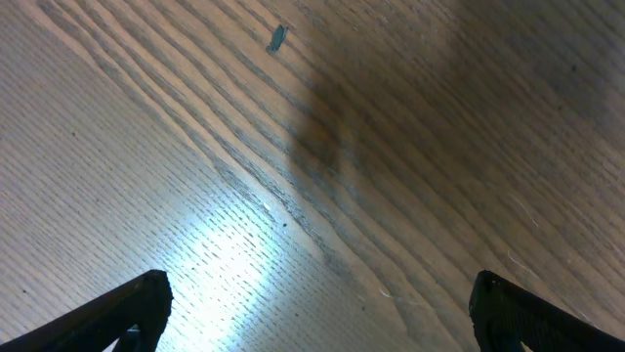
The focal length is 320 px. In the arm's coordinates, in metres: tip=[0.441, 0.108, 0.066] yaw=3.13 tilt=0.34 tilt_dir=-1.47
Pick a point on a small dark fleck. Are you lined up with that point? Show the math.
Small dark fleck: at (278, 37)
Going straight down, the gripper lands at: (318, 220)
Gap right in the image: about -0.022 m
Gap up in the image: about 0.097 m
Image right, in the arm's axes = (cos(yaw), sin(yaw)) = (cos(3.13), sin(3.13)) = (-1.000, 0.012)
Image up, in the arm's axes = (-sin(yaw), cos(yaw)) = (-0.012, -1.000)
Move = gap right * image right + gap up * image up = -0.022 * (-1.000, 0.012) + 0.097 * (-0.012, -1.000) = (0.021, -0.097) m
New position = tip + move = (0.441, 0.108) + (0.021, -0.097) = (0.462, 0.011) m
Length of the move = sqrt(0.021^2 + (-0.097)^2) = 0.099 m
Lined up (within 0.02 m)? 0.099 >= 0.02, so no
